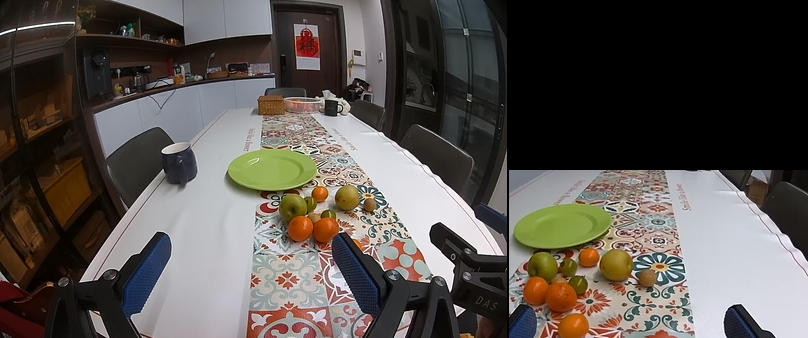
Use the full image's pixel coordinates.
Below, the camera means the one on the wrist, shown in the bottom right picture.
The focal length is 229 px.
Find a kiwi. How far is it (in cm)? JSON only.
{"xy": [648, 278], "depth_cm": 32.8}
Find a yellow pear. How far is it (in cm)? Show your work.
Location: (616, 265)
Edges: (599, 265), (632, 265)
Size in the image = 632 - 599 = 33 px
Real size ~ 5.0 cm
Depth = focal length * real size / size in the image = 229 * 5.0 / 33 = 34.7 cm
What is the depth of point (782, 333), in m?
0.24
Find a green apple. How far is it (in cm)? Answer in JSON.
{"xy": [542, 266], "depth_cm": 31.4}
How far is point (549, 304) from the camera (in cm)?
27.5
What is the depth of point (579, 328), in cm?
23.9
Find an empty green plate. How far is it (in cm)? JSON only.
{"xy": [563, 226], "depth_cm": 50.4}
